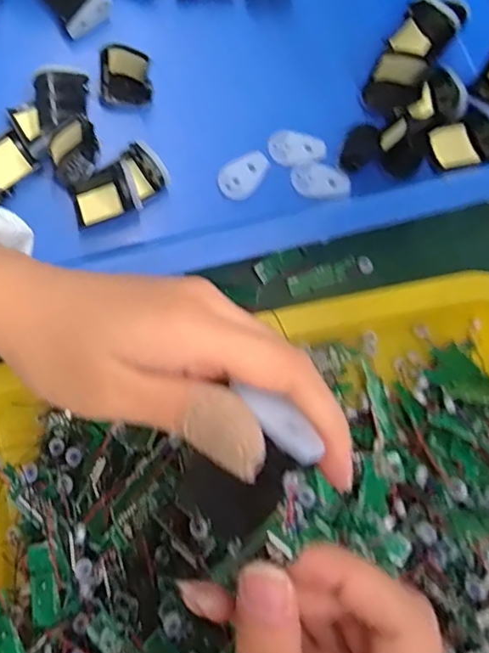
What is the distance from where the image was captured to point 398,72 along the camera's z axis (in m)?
0.34

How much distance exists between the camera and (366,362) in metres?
0.35

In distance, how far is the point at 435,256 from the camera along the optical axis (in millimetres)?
378

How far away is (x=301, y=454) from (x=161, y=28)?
0.961 feet

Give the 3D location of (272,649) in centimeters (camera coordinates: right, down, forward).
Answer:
(0.3, 8.5, 18.3)

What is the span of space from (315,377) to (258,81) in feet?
0.83

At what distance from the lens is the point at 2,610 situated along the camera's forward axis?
0.27m

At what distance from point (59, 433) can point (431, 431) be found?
20.1 centimetres

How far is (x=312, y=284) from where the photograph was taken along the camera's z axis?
1.140 ft

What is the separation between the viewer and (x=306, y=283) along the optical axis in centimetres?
34.7

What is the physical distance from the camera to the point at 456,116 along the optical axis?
362 millimetres

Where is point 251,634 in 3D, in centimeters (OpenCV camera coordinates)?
(-0.3, 8.3, 18.3)

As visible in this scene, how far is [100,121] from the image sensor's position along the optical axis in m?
0.32

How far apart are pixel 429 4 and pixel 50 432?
35.3cm

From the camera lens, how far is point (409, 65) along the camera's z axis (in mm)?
336

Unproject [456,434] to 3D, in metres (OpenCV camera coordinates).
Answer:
(0.103, 0.047, 0.344)
